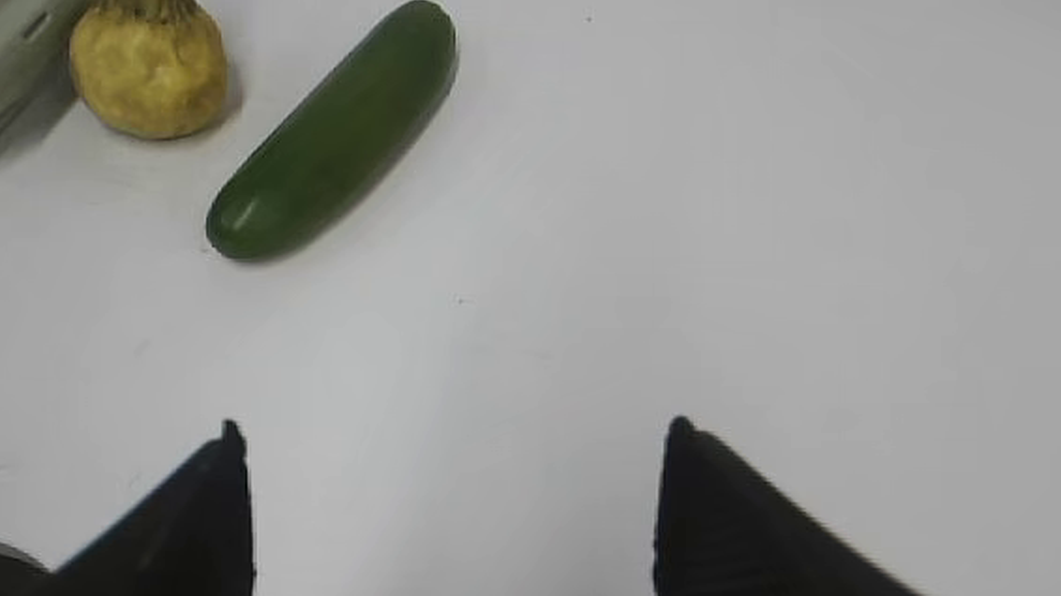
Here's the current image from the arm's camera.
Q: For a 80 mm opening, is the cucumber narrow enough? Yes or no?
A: yes
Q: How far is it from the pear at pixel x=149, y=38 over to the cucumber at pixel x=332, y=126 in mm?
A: 86
